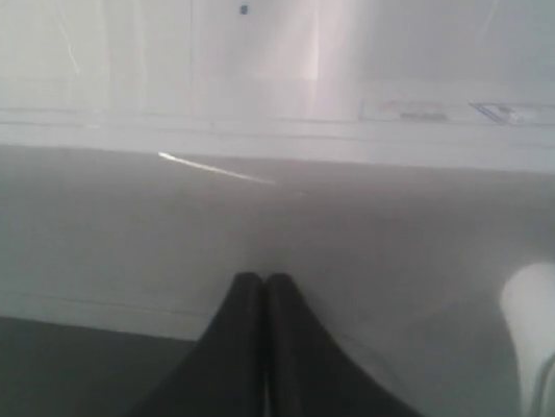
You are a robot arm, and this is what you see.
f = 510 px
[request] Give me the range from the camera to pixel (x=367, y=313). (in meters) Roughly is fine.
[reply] 0.12 m
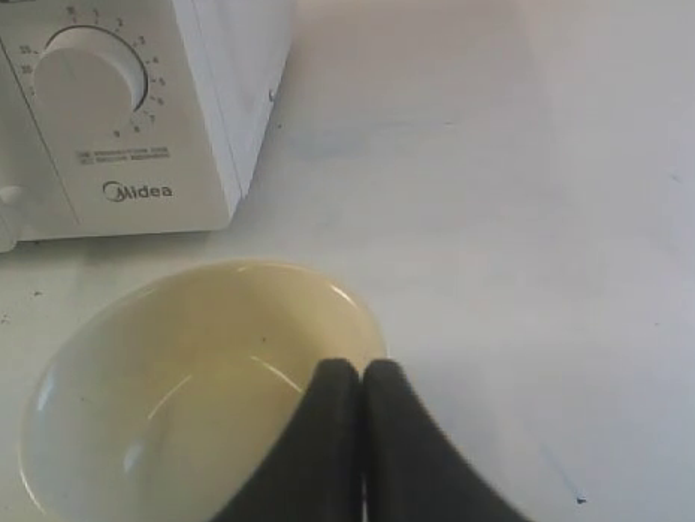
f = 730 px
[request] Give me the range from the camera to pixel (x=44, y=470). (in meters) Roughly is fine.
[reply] 0.25 m
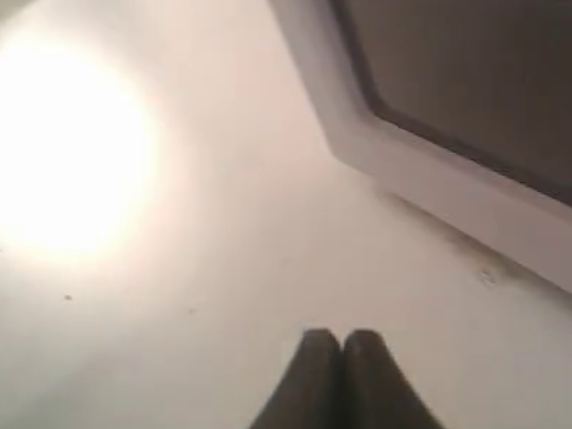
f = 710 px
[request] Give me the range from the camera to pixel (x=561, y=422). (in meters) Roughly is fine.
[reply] 0.38 m
